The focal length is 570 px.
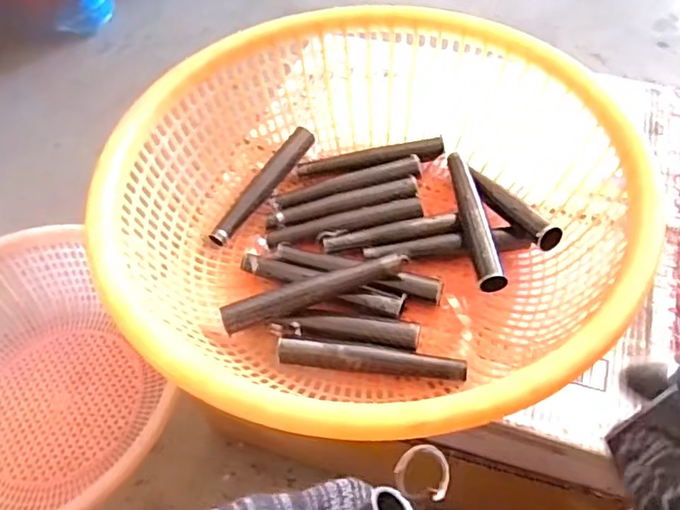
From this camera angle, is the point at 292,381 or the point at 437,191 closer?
the point at 292,381

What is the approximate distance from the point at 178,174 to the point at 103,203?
0.105 metres

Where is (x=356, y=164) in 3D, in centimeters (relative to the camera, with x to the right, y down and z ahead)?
(1.7, -9.2, 58.1)

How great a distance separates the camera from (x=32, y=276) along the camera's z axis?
83.0 cm

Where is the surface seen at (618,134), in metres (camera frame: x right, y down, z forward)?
(0.211, -0.091, 0.428)

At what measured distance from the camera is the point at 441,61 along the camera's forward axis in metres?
0.549

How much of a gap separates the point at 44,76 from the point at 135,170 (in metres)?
0.875

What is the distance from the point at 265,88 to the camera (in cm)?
55.8

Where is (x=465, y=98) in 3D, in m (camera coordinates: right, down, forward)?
(0.122, -0.153, 0.555)

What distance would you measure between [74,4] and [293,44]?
35.03 inches

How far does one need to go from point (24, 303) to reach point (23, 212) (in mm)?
272

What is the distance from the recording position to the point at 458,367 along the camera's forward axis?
428mm

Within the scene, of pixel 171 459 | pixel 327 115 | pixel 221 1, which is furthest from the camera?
pixel 221 1

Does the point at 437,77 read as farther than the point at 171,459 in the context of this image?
No

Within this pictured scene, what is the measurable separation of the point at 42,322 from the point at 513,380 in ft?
2.465

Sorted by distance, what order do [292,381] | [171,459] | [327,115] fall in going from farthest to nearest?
[171,459] > [327,115] > [292,381]

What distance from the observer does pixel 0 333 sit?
82.9 cm

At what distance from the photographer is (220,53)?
1.700 ft

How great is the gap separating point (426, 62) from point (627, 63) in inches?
29.51

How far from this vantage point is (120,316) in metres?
0.353

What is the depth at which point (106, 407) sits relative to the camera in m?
0.774

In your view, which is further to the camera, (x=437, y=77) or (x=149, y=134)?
(x=437, y=77)

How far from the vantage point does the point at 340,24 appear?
0.548 metres
